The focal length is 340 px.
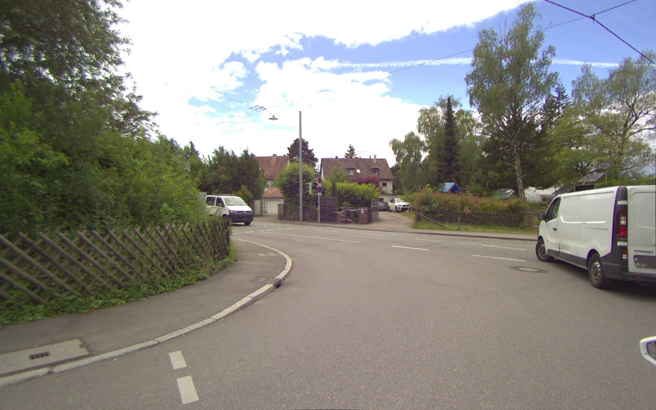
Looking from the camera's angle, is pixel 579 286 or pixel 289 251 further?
pixel 289 251

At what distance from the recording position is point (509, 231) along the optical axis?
19.5m

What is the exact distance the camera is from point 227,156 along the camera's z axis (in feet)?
114

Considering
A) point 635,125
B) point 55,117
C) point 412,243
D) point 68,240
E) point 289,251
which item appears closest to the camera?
point 68,240

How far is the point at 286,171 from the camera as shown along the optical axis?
2783 cm

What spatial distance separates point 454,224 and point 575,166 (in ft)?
70.2

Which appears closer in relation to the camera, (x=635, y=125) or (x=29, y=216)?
(x=29, y=216)

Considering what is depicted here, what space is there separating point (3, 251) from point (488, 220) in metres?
24.6

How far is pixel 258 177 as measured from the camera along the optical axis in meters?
37.6

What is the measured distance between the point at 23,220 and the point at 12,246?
1724 mm

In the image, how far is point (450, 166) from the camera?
149 feet

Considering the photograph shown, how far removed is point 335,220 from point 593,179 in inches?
1029

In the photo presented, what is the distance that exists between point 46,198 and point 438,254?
9.59 meters

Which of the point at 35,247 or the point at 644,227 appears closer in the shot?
the point at 35,247

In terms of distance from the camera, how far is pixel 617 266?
5802mm

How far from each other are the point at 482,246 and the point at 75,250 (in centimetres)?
1204

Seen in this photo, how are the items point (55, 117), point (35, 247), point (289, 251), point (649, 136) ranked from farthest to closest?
point (649, 136) → point (289, 251) → point (55, 117) → point (35, 247)

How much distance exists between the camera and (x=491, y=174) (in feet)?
111

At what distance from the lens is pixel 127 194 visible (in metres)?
6.89

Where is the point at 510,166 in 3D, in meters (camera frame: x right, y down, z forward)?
(15.90, -3.48, 29.68)

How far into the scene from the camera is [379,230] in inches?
754

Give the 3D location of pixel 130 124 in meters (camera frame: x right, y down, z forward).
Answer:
(-8.98, -3.56, 15.09)

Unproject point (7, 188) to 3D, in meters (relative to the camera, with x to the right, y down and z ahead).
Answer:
(-4.64, -0.27, 4.82)
